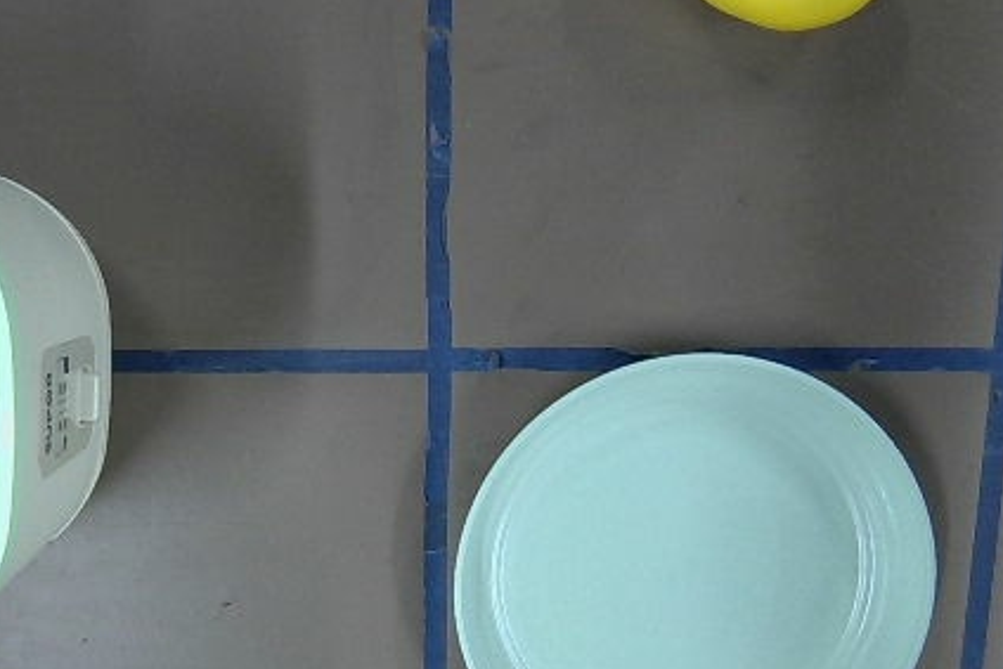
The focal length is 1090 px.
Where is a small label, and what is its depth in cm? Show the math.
Position in the image: (67, 360)
Edges: (67, 460), (71, 342)
Span in pixels = √((71 - 67)² + (460 - 342)²) = 118 px
Physical span ≈ 4.1 cm
Distance from the camera = focal length × physical span / span in pixels = 1090 × 4.1 / 118 = 37.9 cm
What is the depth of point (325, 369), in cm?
46.9
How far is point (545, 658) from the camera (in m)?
0.478
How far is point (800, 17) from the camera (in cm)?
40.8
